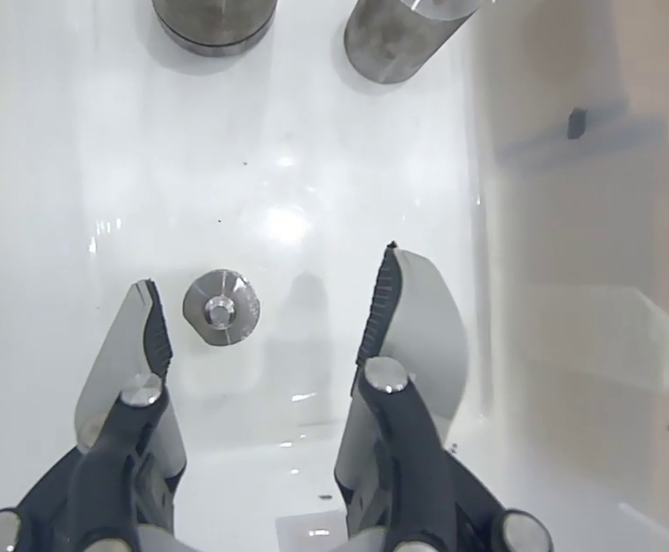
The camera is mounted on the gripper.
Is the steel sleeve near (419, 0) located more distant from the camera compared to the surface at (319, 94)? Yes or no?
no
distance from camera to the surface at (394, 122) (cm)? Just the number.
19.2
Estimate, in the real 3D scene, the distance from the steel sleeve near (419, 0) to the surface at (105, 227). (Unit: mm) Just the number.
144
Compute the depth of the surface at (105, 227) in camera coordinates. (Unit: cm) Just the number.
16.6
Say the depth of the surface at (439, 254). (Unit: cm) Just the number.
19.9
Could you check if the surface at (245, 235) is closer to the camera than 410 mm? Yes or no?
yes
